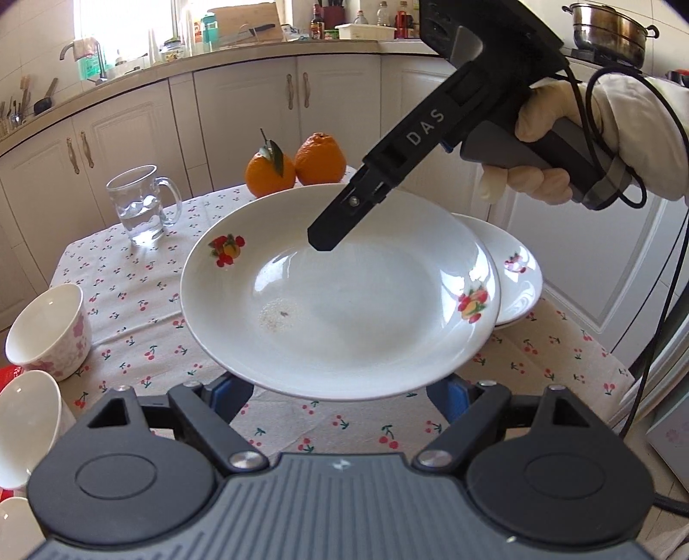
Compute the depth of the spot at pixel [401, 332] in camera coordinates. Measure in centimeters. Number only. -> 16.6
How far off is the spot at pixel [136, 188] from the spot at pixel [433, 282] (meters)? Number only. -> 0.374
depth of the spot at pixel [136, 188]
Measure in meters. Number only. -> 0.338
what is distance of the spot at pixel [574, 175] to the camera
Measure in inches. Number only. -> 5.9
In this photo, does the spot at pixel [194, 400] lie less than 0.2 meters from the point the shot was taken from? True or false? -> true
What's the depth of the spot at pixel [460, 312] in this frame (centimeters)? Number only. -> 16.2
